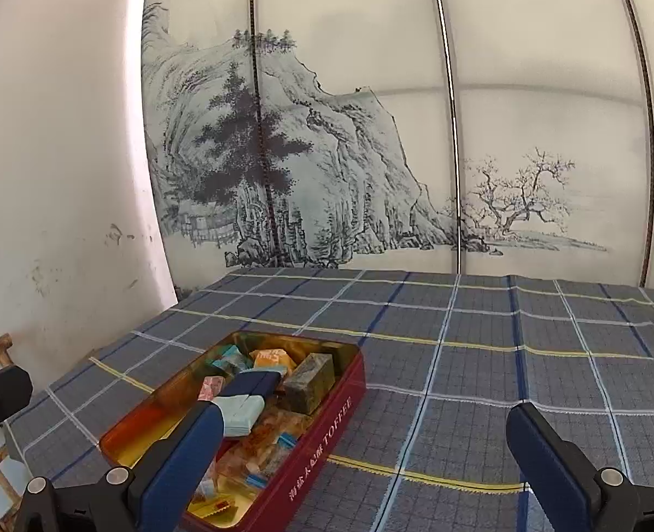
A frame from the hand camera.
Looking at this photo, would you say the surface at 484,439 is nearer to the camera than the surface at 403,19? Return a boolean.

True

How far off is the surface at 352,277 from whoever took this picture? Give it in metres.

0.714 metres.

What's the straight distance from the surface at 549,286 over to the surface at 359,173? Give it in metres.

0.511 metres.

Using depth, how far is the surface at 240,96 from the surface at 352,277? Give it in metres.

0.610 metres.

